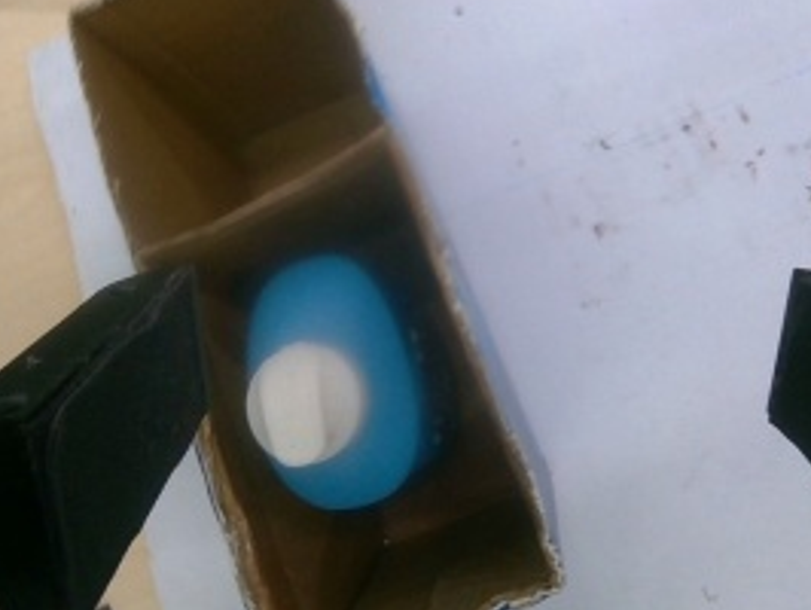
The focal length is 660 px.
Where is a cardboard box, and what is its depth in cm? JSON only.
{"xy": [251, 157], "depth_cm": 39.6}
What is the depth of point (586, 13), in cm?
38.9
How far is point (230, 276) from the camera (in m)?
0.275
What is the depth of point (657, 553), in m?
0.344
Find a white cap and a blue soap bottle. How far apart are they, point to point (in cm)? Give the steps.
White cap: pixel (306, 398), depth ≈ 17.3 cm
Blue soap bottle: pixel (342, 419), depth ≈ 17.7 cm
Gap in the image plane ≈ 1.1 cm
Depth gap = 17.7 - 17.3 = 0.4 cm
Total distance = sqrt(gap in the image plane^2 + depth gap^2) = sqrt(1.1^2 + 0.4^2) = 1.2 cm
